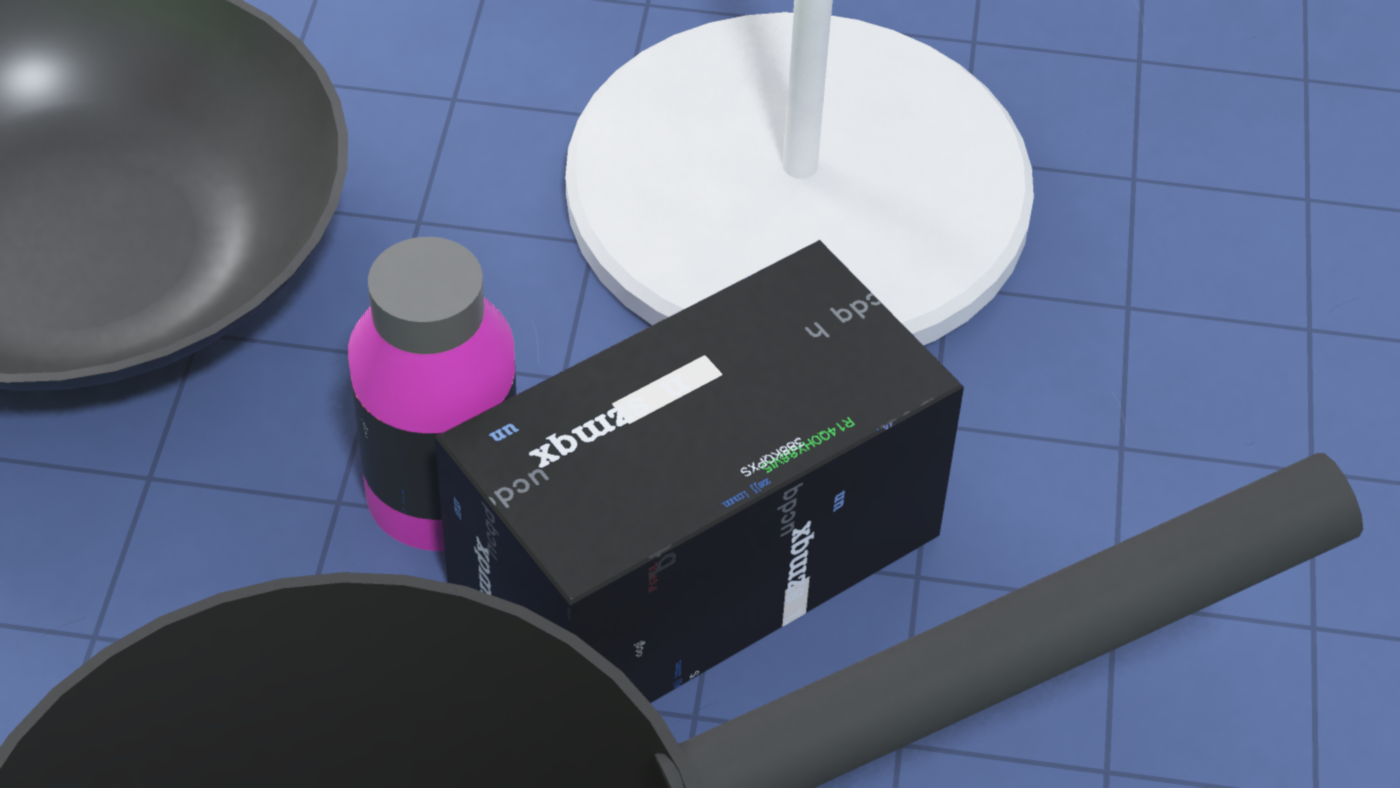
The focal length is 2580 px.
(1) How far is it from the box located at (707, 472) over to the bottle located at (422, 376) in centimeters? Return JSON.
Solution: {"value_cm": 8}
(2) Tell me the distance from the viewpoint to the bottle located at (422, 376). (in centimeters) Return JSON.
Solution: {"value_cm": 68}
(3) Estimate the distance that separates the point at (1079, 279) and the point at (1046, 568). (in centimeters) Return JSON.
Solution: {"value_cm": 11}
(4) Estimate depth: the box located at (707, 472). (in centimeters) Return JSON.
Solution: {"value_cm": 67}
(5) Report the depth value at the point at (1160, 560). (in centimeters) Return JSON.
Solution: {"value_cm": 59}
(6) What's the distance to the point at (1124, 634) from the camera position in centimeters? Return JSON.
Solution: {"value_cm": 59}
